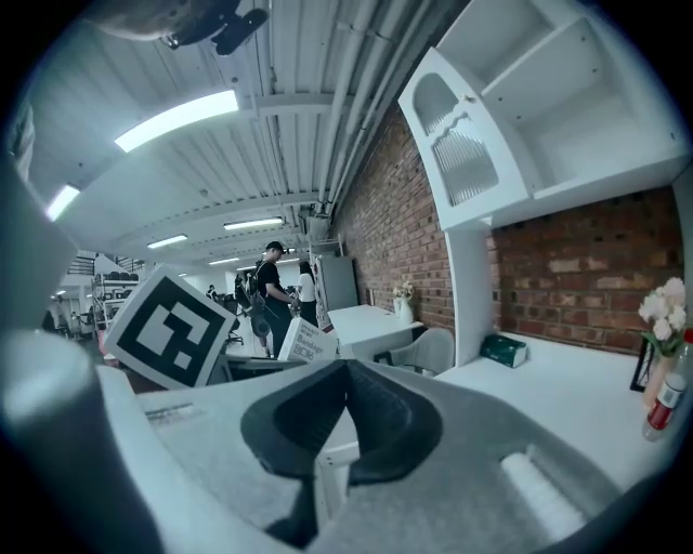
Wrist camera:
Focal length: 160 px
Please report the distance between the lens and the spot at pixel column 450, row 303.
Around 0.909 m.
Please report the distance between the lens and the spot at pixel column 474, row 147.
Around 0.316 m.
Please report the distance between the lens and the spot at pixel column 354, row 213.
Around 2.322 m.
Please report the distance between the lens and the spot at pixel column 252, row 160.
Around 1.741 m.
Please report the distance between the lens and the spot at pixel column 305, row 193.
Around 2.871 m.
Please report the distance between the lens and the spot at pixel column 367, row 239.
Around 2.022 m.
